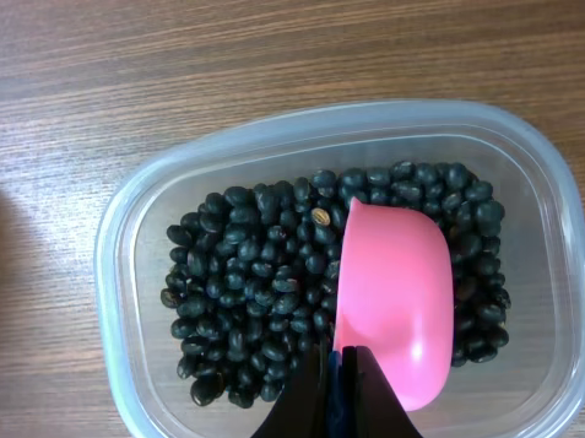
the pink scoop at (399, 326) horizontal side vs hand: Right
gripper advance to level with the pink scoop at (399, 326): 2 cm
